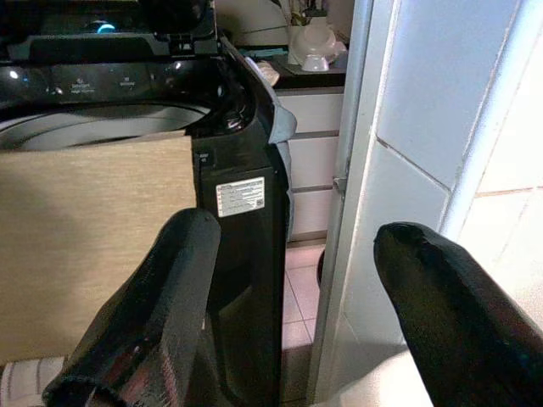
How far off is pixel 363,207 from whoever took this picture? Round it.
~17 in

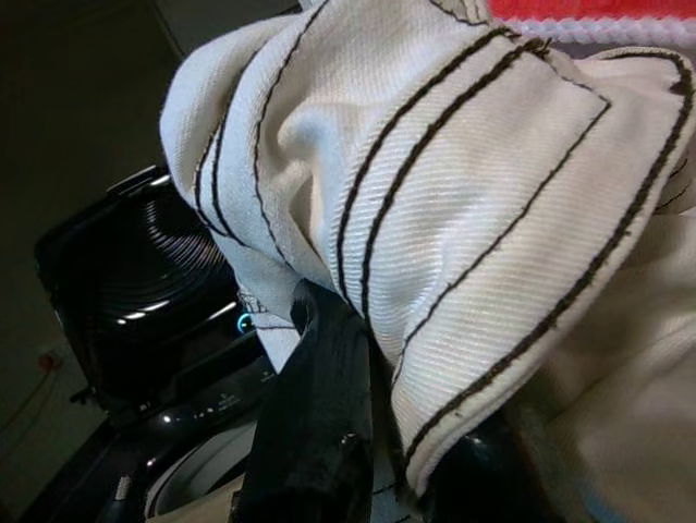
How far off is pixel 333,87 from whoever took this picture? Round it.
~3 in

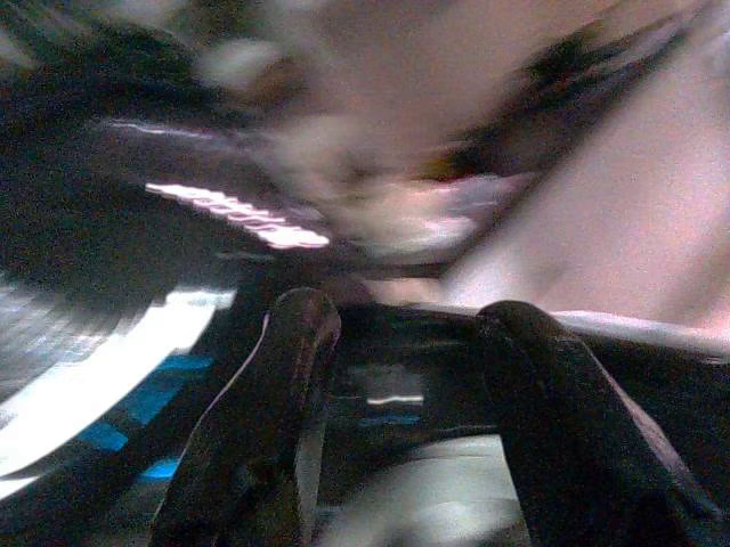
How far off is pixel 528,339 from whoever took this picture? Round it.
~3 in

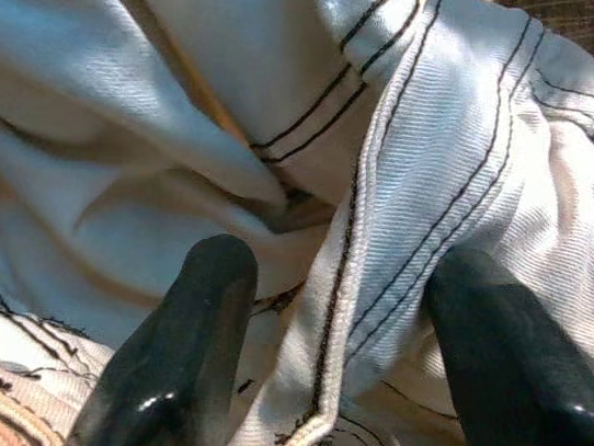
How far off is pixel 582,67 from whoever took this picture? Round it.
~5 in

